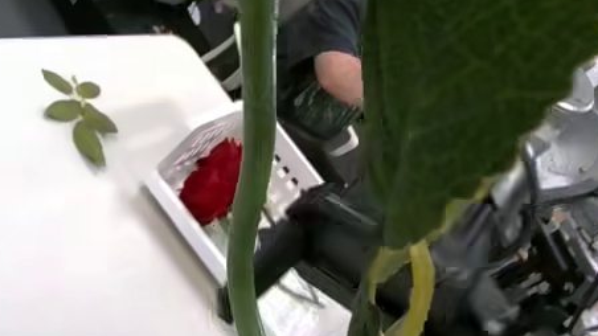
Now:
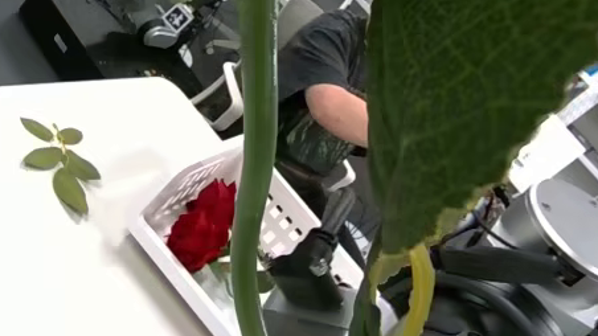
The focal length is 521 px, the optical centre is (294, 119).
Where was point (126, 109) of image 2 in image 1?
[141, 65]
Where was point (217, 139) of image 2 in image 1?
[228, 100]
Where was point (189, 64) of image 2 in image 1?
[197, 22]
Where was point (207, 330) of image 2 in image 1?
[214, 279]
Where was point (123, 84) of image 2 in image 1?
[138, 40]
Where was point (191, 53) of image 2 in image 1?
[199, 11]
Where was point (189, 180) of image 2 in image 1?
[202, 138]
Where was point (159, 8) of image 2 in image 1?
out of view
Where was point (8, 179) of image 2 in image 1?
[31, 128]
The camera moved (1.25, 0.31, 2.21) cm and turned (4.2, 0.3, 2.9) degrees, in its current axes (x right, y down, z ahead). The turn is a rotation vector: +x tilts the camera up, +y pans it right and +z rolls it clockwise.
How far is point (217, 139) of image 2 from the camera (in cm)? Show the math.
Match in image 1: (228, 100)
Lens distortion: small
Corrected for the turn = (228, 100) rotated by (-4.2, -0.3, -2.9) degrees = (225, 142)
Shift in x = 225 - 217 = 8 px, too small to triangulate
Depth by eye ≈ 104.3 cm
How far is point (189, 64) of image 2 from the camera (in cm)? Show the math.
Match in image 1: (197, 22)
Lens distortion: small
Corrected for the turn = (197, 22) rotated by (-4.2, -0.3, -2.9) degrees = (191, 66)
Shift in x = 191 - 189 = 2 px, too small to triangulate
Depth by eye ≈ 285.4 cm
